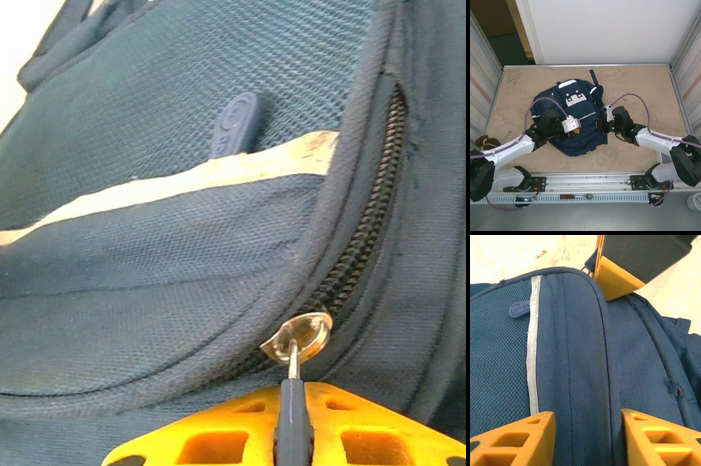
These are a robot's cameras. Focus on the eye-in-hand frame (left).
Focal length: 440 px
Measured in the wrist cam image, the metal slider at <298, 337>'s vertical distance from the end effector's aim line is 2.0 centimeters up.
